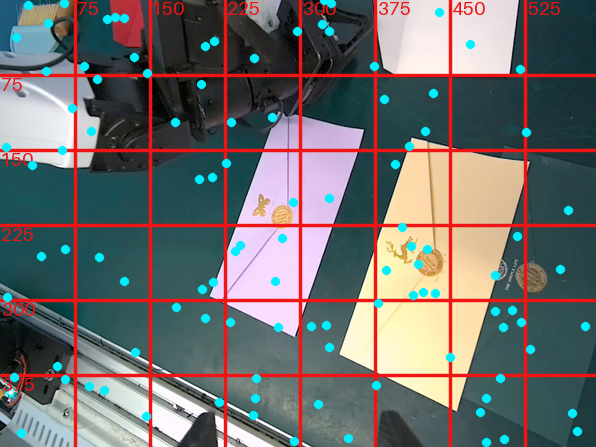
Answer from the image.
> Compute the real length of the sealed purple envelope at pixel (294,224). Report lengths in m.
About 0.221 metres.
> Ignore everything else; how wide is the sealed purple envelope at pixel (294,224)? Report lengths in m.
About 0.108 metres.
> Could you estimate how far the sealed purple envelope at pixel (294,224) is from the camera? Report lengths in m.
About 0.395 metres.
